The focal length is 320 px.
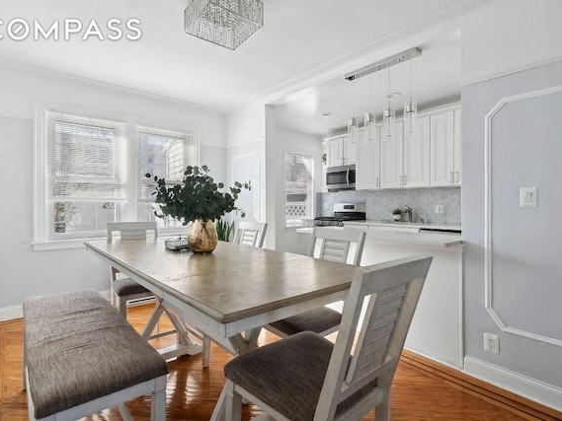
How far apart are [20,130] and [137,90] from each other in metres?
1.25

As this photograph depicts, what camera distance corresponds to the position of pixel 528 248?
1906mm

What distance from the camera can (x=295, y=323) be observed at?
1660 millimetres

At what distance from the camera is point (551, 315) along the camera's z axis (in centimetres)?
182

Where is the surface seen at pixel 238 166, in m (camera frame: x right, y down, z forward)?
(-0.60, -0.63, 4.45)

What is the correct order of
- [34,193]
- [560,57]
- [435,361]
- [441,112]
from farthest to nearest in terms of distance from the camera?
[441,112] > [34,193] > [435,361] > [560,57]

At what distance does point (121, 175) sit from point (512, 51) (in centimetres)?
379

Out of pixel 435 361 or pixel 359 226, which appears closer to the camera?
pixel 435 361

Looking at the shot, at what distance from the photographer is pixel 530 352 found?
188cm

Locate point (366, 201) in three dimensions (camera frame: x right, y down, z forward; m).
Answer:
(1.47, -0.15, 5.41)

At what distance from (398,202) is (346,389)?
438cm

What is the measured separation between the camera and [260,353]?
3.98ft

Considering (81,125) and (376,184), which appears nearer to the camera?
(81,125)

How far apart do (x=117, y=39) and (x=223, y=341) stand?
2557mm

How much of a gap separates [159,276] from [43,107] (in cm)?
297

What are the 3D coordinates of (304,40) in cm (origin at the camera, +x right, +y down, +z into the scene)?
(20, -143, 266)

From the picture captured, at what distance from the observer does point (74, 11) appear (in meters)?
2.22

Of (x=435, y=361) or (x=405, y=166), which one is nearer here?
(x=435, y=361)

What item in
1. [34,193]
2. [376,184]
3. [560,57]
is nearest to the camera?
[560,57]

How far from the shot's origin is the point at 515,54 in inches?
76.7

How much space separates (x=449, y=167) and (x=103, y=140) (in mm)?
4159

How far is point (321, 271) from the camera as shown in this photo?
143 centimetres

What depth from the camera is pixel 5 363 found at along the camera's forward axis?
7.39 ft
